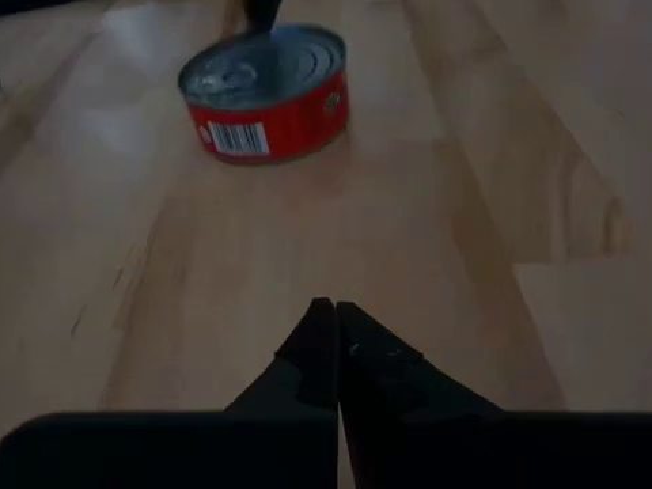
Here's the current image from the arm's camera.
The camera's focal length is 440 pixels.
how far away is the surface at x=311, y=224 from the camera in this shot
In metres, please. 0.182 metres.
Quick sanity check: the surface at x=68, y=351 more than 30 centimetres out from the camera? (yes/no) No.
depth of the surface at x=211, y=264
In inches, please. 6.8 inches.
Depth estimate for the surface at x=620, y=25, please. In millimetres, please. 260 millimetres.
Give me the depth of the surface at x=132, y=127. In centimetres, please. 25.8 centimetres.
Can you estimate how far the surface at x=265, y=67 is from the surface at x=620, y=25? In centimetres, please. 20.7 centimetres.
